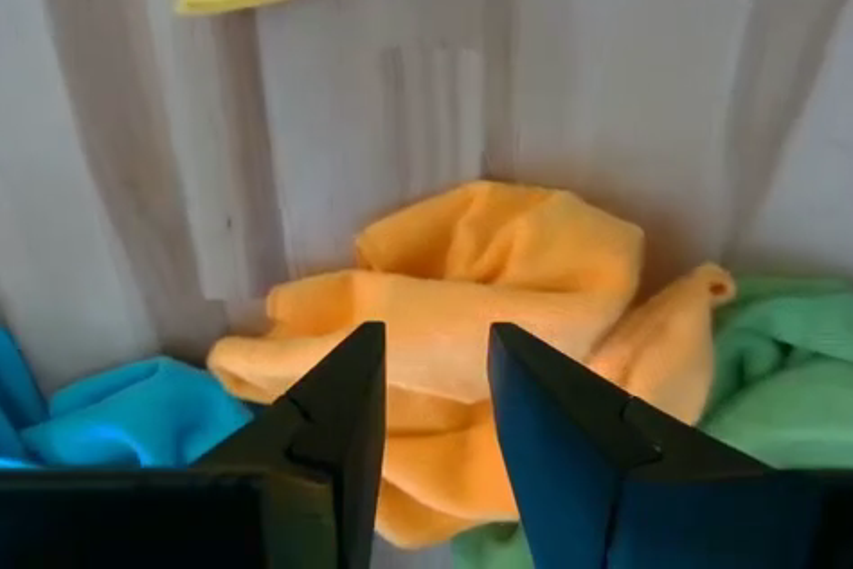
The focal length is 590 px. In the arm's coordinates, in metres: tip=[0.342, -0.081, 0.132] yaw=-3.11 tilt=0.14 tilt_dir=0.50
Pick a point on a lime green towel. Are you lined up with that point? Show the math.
Lime green towel: at (839, 386)
Going straight down, the gripper lands at: (461, 158)
Offset right in the picture: about 0.156 m
Offset up in the picture: about -0.083 m
Picture right, in the arm's axes = (cos(yaw), sin(yaw)) = (cos(-3.11), sin(-3.11)) = (-1.000, -0.032)
Picture up, in the arm's axes = (-sin(yaw), cos(yaw)) = (0.032, -1.000)
Move = offset right * picture right + offset up * picture up = 0.156 * (-1.000, -0.032) + (-0.083) * (0.032, -1.000) = (-0.159, 0.078) m
Target = tip + move = (0.342, -0.081) + (-0.159, 0.078) = (0.183, -0.003) m
Length of the move = sqrt((-0.159)^2 + 0.078^2) = 0.177 m
Lined up (within 0.02 m)? 0.177 >= 0.02, so no
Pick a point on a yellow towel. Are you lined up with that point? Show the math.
Yellow towel: at (502, 252)
Going straight down, the gripper lands at: (461, 158)
Offset right in the picture: about 0.017 m
Offset up in the picture: about -0.027 m
Picture right, in the arm's axes = (cos(yaw), sin(yaw)) = (cos(-3.11), sin(-3.11)) = (-1.000, -0.032)
Picture up, in the arm's axes = (-sin(yaw), cos(yaw)) = (0.032, -1.000)
Move = offset right * picture right + offset up * picture up = 0.017 * (-1.000, -0.032) + (-0.027) * (0.032, -1.000) = (-0.018, 0.026) m
Target = tip + move = (0.342, -0.081) + (-0.018, 0.026) = (0.324, -0.055) m
Length of the move = sqrt((-0.018)^2 + 0.026^2) = 0.032 m
Lined up (within 0.02 m)? 0.032 >= 0.02, so no
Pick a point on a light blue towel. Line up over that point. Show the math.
Light blue towel: at (146, 415)
Going straight down, the gripper lands at: (461, 158)
Offset right in the picture: about -0.146 m
Offset up in the picture: about -0.123 m
Picture right, in the arm's axes = (cos(yaw), sin(yaw)) = (cos(-3.11), sin(-3.11)) = (-1.000, -0.032)
Picture up, in the arm's axes = (-sin(yaw), cos(yaw)) = (0.032, -1.000)
Move = offset right * picture right + offset up * picture up = -0.146 * (-1.000, -0.032) + (-0.123) * (0.032, -1.000) = (0.142, 0.128) m
Target = tip + move = (0.342, -0.081) + (0.142, 0.128) = (0.484, 0.047) m
Length of the move = sqrt(0.142^2 + 0.128^2) = 0.191 m
Lined up to begin with (within 0.02 m)? 0.191 >= 0.02, so no
